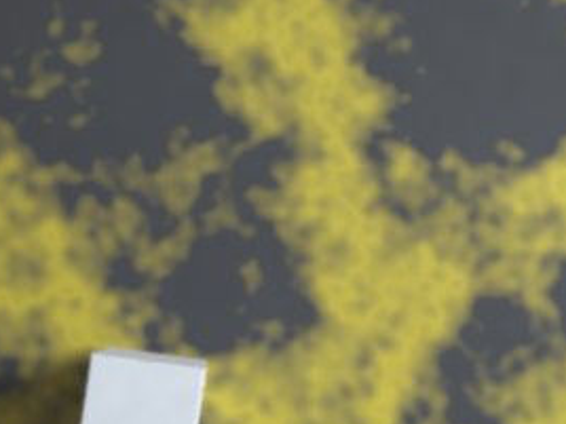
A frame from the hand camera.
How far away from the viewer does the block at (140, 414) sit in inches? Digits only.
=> 5.2
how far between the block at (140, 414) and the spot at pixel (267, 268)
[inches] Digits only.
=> 2.0
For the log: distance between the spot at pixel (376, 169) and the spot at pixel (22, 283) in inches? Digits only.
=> 3.8
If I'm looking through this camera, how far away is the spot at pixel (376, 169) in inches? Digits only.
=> 6.8
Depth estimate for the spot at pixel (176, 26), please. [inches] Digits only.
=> 6.8
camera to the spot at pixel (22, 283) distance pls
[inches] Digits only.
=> 6.2
